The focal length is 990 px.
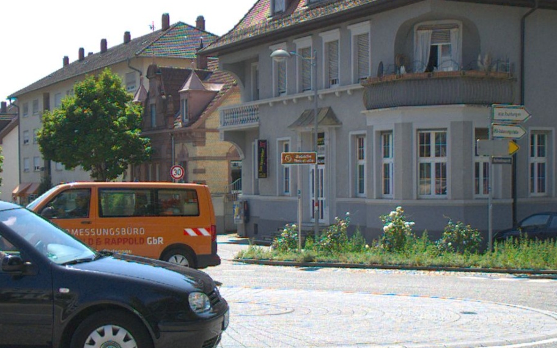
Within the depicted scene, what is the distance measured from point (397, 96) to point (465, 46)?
3.14m

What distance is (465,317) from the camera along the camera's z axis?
43.2ft

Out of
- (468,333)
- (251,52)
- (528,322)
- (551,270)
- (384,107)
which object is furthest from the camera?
(251,52)

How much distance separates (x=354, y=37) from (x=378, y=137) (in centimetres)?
438

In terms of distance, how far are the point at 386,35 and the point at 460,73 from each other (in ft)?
11.8

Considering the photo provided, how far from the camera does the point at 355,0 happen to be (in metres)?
36.3

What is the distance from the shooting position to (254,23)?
45.0 meters

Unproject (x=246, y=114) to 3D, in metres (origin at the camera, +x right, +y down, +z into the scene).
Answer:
(-1.48, -2.56, 44.50)

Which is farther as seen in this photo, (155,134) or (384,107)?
(155,134)

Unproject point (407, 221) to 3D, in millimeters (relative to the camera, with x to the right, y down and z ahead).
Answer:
(3441, 1219, 26589)

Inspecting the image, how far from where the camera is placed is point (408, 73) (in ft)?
107

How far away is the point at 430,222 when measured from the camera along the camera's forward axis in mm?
32696

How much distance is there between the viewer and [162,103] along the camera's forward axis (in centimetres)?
5635

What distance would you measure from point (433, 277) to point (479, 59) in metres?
12.4

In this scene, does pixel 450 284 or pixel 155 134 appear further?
pixel 155 134

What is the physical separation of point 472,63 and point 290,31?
8.37m

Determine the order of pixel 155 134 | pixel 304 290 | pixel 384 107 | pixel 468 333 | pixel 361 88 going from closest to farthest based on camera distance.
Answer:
pixel 468 333 < pixel 304 290 < pixel 384 107 < pixel 361 88 < pixel 155 134

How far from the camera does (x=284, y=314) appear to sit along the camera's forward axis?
13.3 metres

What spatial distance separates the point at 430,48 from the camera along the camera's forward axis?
39065mm

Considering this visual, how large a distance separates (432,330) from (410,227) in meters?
15.1

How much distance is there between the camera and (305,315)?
13.3 meters

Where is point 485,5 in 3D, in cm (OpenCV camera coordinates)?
(696, -540, 3387)

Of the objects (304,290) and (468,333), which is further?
(304,290)
